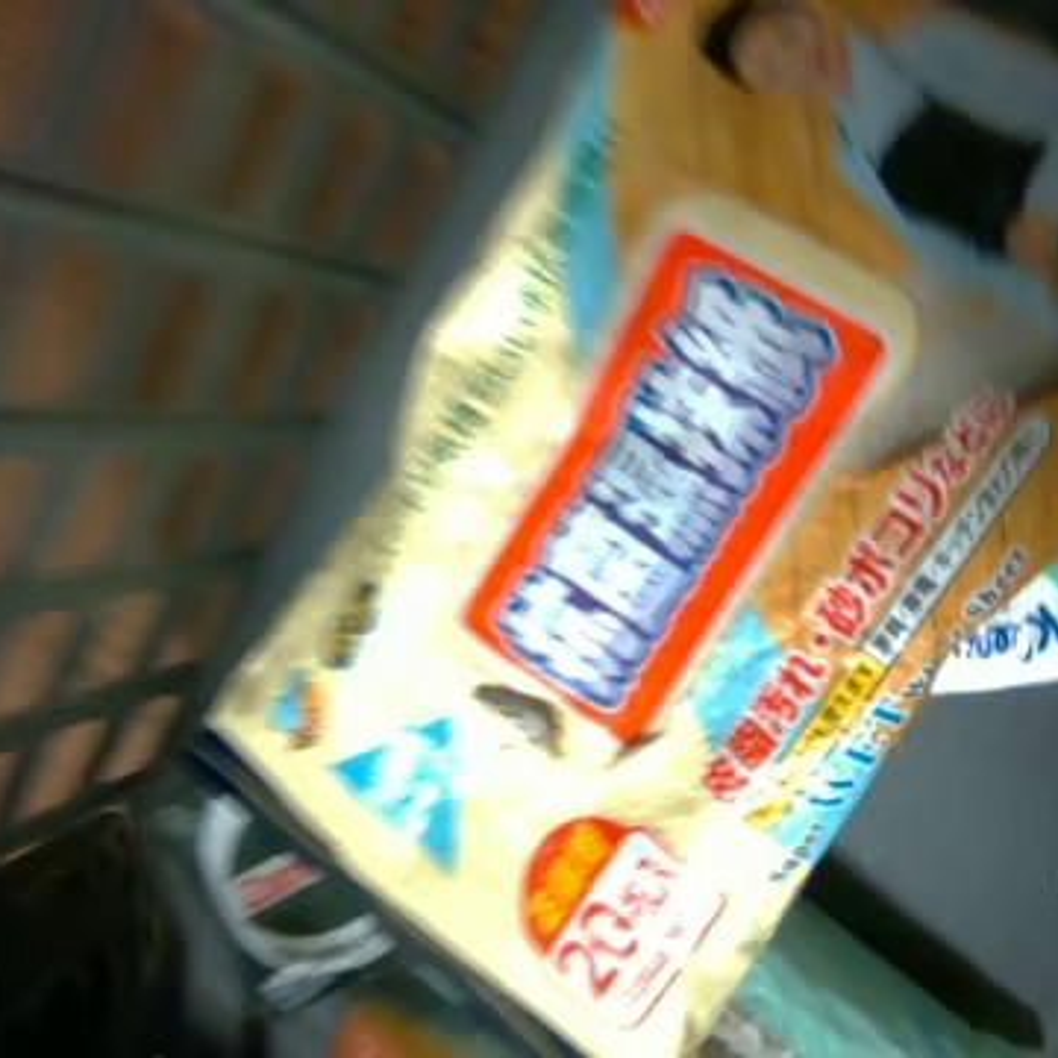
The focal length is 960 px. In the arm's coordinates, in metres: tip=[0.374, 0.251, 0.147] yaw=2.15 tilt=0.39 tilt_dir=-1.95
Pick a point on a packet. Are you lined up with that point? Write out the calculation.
Packet: pixel (577, 692)
Going straight down, the gripper lands at: (695, 665)
Gap right in the picture ≈ -0.021 m
Gap up in the picture ≈ -0.007 m
Picture right, in the arm's axes = (cos(yaw), sin(yaw)) = (cos(2.15), sin(2.15)) = (-0.547, 0.837)
Picture up, in the arm's axes = (-sin(yaw), cos(yaw)) = (-0.837, -0.547)
Move = gap right × picture right + gap up × picture up = -0.021 × (-0.547, 0.837) + (-0.007) × (-0.837, -0.547) = (0.017, -0.014) m
Goal = tip + move = (0.374, 0.251) + (0.017, -0.014) = (0.391, 0.237) m
Length of the move = √(0.017² + (-0.014)²) = 0.022 m
Lined up (within 0.02 m)? 0.022 ≥ 0.02, so no
